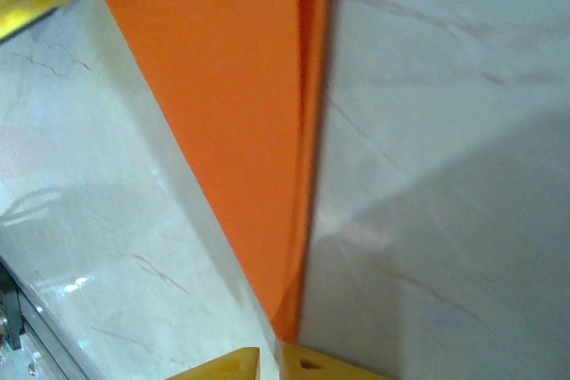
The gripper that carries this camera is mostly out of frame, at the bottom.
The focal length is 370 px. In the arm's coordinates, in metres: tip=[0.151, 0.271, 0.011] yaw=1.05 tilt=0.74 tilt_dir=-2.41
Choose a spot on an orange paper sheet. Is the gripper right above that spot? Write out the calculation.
Orange paper sheet: at (229, 66)
Spot straight below the gripper: (278, 361)
Offset right in the picture ≈ -0.010 m
Offset up in the picture ≈ 0.072 m
Picture right, in the arm's axes = (cos(yaw), sin(yaw)) = (cos(1.05), sin(1.05)) = (0.498, 0.867)
Picture up, in the arm's axes = (-sin(yaw), cos(yaw)) = (-0.867, 0.498)
Move = offset right · picture right + offset up · picture up = -0.010 · (0.498, 0.867) + 0.072 · (-0.867, 0.498) = (-0.067, 0.027) m
New position = tip + move = (0.151, 0.271) + (-0.067, 0.027) = (0.084, 0.298) m
Distance to move = √((-0.067)² + 0.027²) = 0.072 m
Lined up (within 0.02 m)? 0.072 ≥ 0.02, so no
